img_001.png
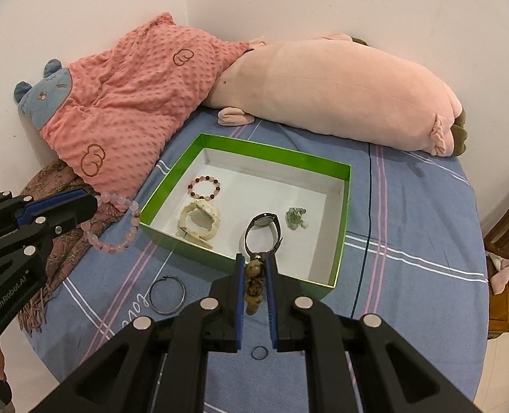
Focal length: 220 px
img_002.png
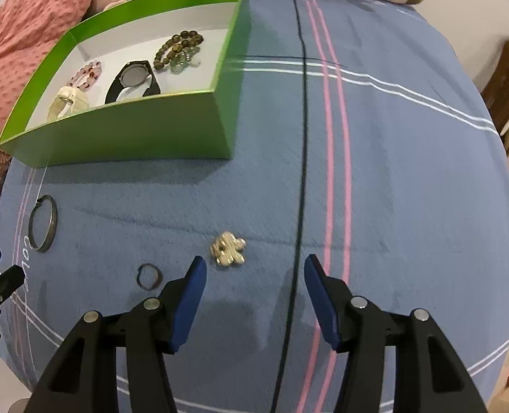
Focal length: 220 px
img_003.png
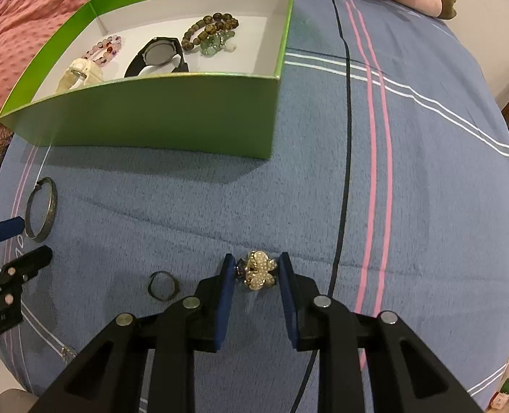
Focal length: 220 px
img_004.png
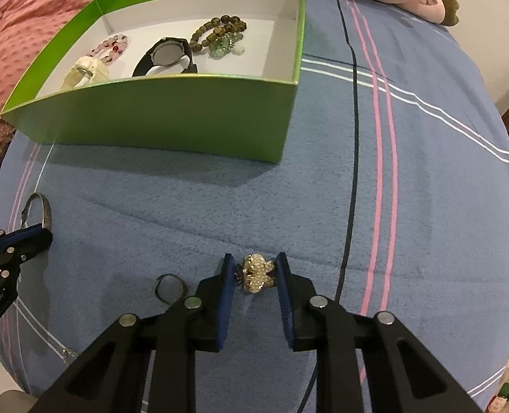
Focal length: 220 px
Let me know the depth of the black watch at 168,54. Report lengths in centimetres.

15.8cm

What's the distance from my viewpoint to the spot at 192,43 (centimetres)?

17.3cm

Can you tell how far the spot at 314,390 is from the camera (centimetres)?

10.7cm

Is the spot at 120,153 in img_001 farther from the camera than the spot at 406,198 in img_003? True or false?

true

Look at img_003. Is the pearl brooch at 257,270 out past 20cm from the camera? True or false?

false

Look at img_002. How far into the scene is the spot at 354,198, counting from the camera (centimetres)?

15.4cm

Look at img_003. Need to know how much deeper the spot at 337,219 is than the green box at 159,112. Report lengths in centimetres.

3.2cm

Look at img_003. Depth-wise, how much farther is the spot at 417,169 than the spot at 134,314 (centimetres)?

2.1cm

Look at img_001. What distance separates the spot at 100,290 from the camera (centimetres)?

28.9cm

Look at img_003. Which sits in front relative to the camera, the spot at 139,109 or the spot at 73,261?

the spot at 139,109

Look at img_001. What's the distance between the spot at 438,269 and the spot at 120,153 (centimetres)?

61.9cm

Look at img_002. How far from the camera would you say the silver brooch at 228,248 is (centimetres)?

14.3cm

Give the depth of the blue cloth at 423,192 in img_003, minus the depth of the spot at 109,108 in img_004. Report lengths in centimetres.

3.9cm

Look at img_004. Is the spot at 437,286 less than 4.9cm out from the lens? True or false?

false

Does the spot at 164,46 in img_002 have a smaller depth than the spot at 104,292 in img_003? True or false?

false

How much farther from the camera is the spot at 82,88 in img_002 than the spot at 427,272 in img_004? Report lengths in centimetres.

7.4cm

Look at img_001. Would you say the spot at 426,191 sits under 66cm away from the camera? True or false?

true

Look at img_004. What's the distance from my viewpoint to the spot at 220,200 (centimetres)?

14.1cm

